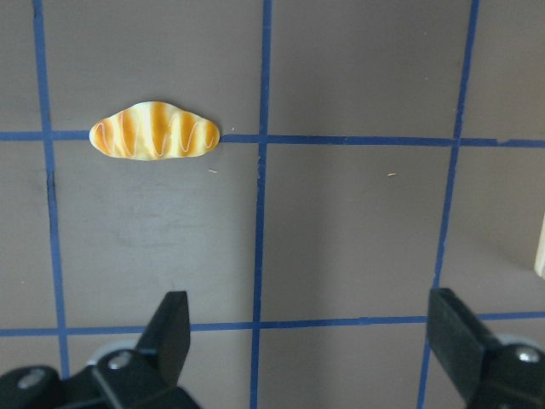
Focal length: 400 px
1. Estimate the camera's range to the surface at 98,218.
approximately 18.3 in
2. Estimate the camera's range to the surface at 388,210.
approximately 19.8 in
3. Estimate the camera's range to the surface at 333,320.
approximately 20.8 in
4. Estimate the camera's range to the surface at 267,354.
approximately 20.8 in
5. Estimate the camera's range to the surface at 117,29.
approximately 16.7 in
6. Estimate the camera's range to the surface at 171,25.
approximately 16.9 in
